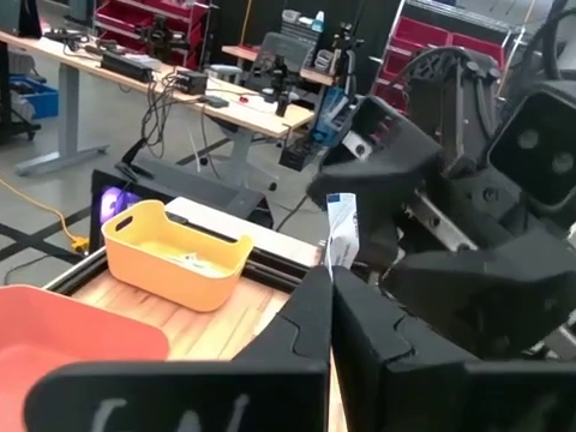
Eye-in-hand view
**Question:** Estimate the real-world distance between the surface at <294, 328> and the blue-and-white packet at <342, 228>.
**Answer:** 0.055 m.

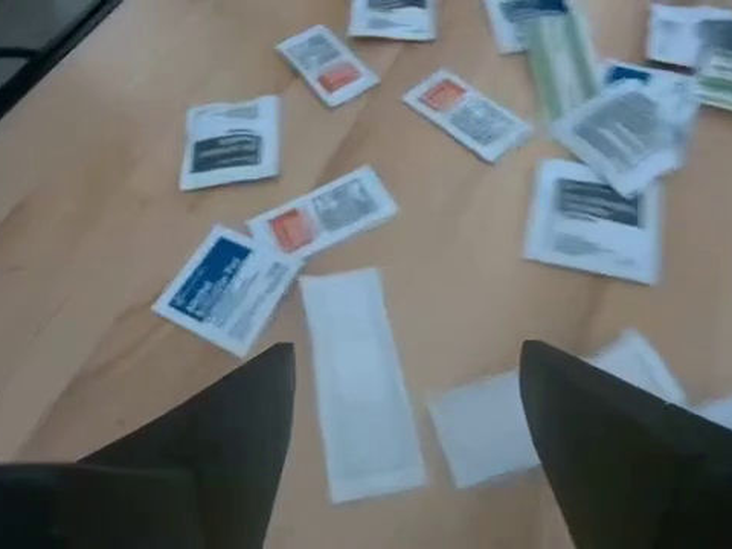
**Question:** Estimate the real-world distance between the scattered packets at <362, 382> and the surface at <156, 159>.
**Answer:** 0.162 m.

